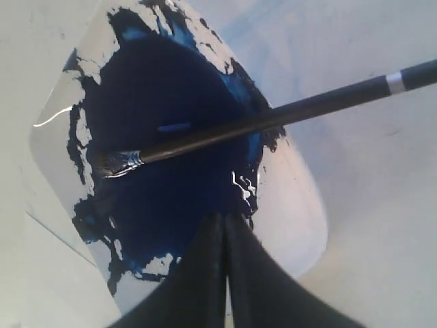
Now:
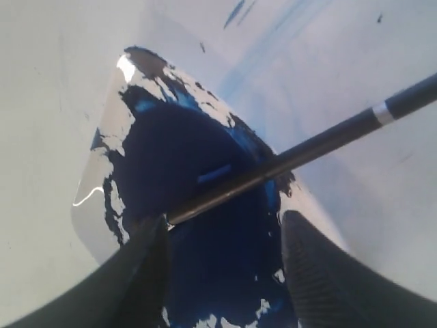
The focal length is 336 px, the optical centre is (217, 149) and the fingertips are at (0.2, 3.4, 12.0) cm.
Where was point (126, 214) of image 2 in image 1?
[92, 145]
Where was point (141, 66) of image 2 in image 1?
out of view
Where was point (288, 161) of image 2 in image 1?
[283, 116]
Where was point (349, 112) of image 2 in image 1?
[352, 79]
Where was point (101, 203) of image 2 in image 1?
[65, 130]
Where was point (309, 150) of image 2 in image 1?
[308, 109]
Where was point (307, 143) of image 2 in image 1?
[306, 101]
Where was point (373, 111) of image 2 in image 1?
[386, 78]
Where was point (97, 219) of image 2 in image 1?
[59, 145]
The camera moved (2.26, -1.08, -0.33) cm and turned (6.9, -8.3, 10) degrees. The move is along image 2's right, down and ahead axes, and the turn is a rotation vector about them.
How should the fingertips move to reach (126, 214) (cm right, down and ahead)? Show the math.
In image 1: (92, 145)
Lens distortion: small
Corrected for the turn = (92, 145) rotated by (-6.9, 8.3, -10) degrees = (148, 202)
Parallax in x = 148 - 126 = 22 px
Pixels from centre = 148 - 217 = -69 px
Depth = (focal length * move right - pixels from centre * move ahead) / parallax = (336 * 2.26 - (-69) * (-0.33)) / 22 = (759.36 - 22.77) / 22 = 736.59 / 22 = 33.5 cm
Right of the camera = (x - centre x) * depth / focal length = (126 - 217) * 33.5 / 336 = -9.1 cm
Down from the camera = (y - centre y) * depth / focal length = (214 - 149) * 33.5 / 336 = 6.5 cm
From the fingertips = (right, down, depth) - fingertips = (-9.1, 6.5, 33.5) - (0.2, 3.4, 12.0) = (-9.3, 3.1, 21.5) cm
Between the fingers? no
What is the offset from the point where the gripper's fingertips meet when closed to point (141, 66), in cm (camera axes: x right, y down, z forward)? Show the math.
In image 1: out of view, so can't triangulate
Depth ≈ 24.6 cm
Right of the camera = (x - centre x) * depth / focal length = (141 - 217) * 24.6 / 336 = -5.6 cm
Down from the camera = (y - centre y) * depth / focal length = (66 - 149) * 24.6 / 336 = -6.1 cm
From the fingertips = (right, down, depth) - fingertips = (-5.6, -6.1, 24.6) - (0.2, 3.4, 12.0) = (-5.8, -9.5, 12.6) cm
Between the fingers? no
